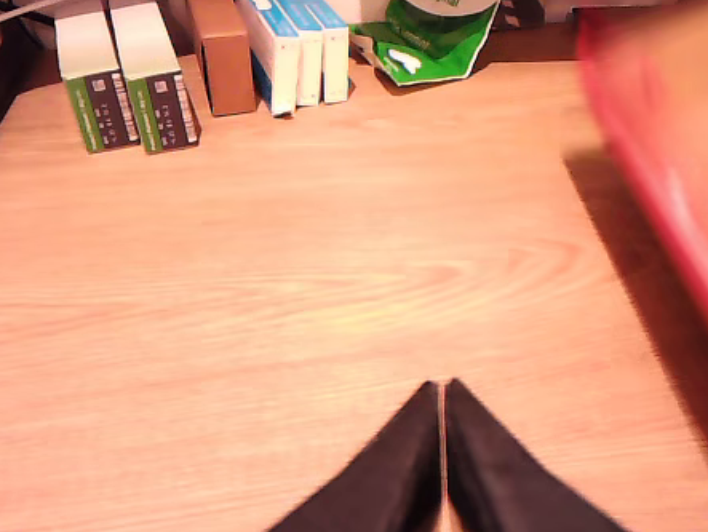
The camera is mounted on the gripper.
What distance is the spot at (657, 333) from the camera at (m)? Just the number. 0.306
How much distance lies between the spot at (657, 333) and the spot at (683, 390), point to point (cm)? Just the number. 3.3
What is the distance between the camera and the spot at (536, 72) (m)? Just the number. 0.523
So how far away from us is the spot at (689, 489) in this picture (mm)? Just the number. 246
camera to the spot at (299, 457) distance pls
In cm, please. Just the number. 27.1
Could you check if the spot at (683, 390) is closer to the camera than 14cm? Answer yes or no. No
